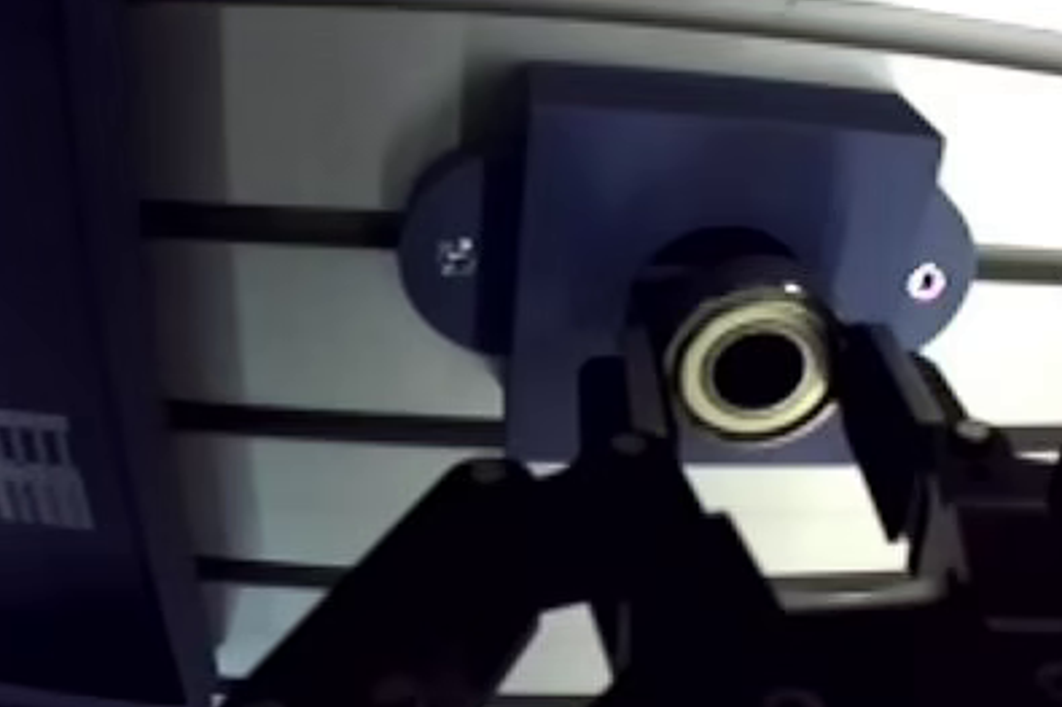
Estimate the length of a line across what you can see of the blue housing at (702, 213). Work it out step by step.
Physical size ~ 10.5 cm
Opposite edges: (411, 305), (940, 138)
Size in pixels = sqrt((940 - 411)**2 + (305 - 138)**2) = 555 px
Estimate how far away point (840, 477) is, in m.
0.245
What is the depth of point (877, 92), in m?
0.192
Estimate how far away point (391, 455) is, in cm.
23.3
